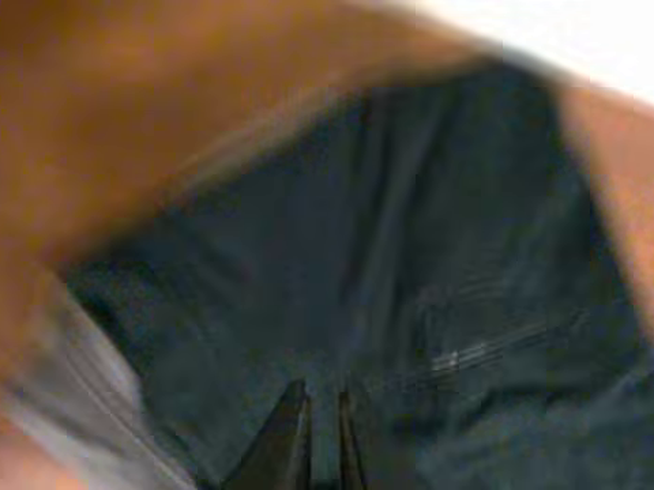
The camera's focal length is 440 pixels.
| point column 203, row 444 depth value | 29.6 cm. |
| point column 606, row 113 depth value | 35.3 cm. |
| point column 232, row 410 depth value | 30.0 cm. |
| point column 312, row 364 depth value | 30.7 cm. |
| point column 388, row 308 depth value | 31.8 cm. |
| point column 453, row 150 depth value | 34.3 cm. |
